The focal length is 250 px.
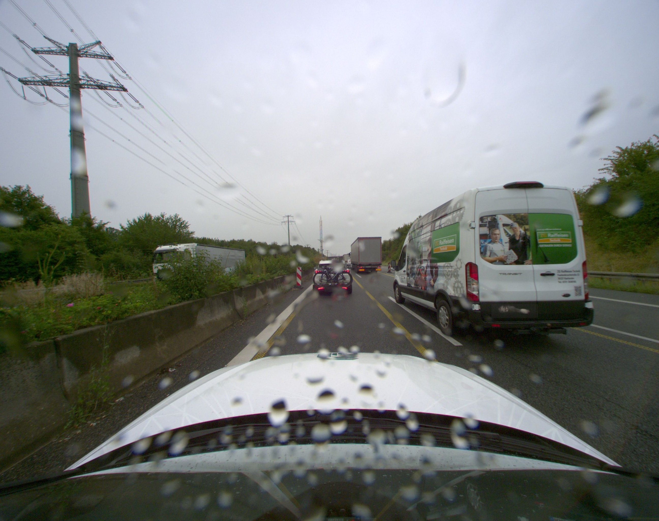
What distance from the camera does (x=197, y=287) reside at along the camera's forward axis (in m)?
5.01

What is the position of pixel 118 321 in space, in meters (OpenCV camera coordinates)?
(-2.70, 0.78, 3.09)

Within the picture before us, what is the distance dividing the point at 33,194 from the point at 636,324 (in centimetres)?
4465

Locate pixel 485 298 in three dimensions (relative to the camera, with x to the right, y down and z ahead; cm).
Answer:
(234, 60, 380)

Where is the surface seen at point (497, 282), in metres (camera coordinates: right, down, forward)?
(2.48, 0.36, 3.76)

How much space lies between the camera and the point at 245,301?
689 cm

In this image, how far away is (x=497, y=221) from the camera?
380 centimetres

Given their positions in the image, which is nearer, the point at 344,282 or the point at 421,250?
the point at 421,250

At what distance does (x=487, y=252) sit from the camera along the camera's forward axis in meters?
3.79

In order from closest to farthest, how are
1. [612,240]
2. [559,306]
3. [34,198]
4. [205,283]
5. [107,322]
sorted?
[107,322], [559,306], [205,283], [612,240], [34,198]

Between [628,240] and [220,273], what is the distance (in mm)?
24250

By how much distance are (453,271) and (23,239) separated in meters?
30.2

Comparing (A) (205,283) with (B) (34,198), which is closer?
(A) (205,283)

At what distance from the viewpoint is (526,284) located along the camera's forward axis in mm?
3722

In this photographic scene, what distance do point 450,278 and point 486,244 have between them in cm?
106

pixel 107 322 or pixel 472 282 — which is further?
pixel 472 282

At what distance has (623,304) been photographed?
25.3 feet

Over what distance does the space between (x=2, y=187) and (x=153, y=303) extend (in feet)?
131

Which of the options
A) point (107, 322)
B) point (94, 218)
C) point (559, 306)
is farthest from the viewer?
point (94, 218)

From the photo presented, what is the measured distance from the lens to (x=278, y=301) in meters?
9.27

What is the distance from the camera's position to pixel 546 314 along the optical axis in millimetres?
3626

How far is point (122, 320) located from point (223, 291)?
3.11 metres

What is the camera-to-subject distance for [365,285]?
15.0 m
